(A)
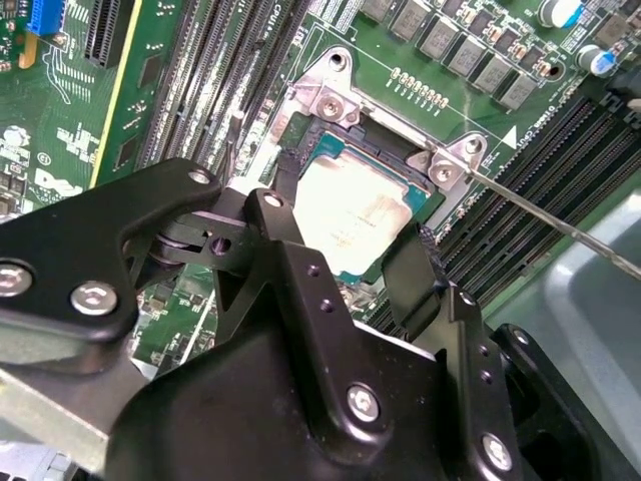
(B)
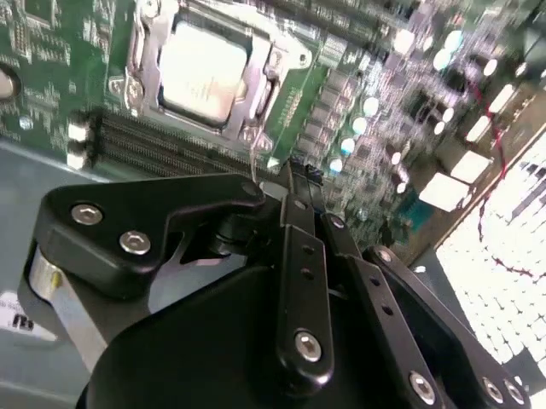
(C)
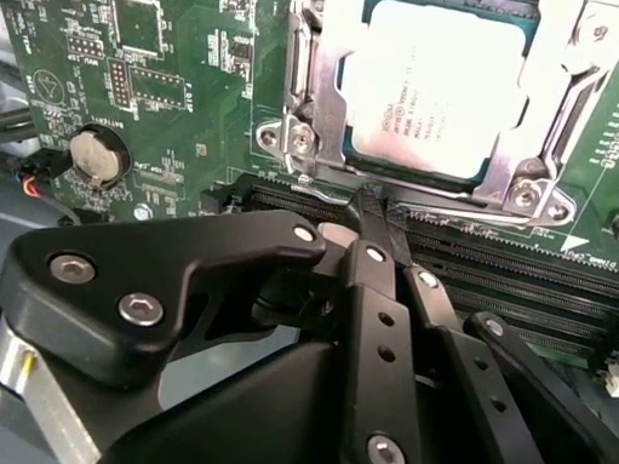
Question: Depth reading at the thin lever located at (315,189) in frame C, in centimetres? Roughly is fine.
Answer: 16cm.

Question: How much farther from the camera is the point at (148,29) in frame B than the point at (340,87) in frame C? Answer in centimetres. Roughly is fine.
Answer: 4cm.

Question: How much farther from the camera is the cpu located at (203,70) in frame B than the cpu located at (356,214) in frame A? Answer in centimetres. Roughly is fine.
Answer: 3cm.

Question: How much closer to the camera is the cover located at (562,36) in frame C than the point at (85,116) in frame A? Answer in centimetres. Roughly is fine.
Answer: 3cm.

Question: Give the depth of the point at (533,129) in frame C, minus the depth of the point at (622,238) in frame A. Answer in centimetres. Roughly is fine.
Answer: -2cm.

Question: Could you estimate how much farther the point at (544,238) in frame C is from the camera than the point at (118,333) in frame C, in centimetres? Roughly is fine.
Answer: 8cm.

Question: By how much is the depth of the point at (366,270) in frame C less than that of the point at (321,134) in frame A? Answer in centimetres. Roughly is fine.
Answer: 3cm.

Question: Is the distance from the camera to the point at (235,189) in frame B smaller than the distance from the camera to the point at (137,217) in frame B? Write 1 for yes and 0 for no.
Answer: 0

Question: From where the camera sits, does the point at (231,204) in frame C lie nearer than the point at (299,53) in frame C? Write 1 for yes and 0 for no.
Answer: 0

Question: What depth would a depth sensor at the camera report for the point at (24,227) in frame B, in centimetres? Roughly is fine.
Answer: 18cm.

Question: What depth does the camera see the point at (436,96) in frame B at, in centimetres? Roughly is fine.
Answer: 19cm.

